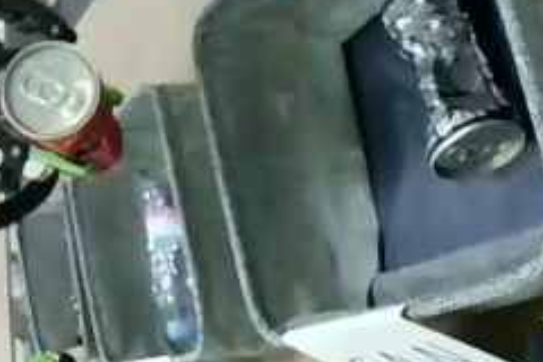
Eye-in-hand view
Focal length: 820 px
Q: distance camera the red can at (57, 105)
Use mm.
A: 422mm.
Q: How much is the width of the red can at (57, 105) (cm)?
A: 6.9cm.
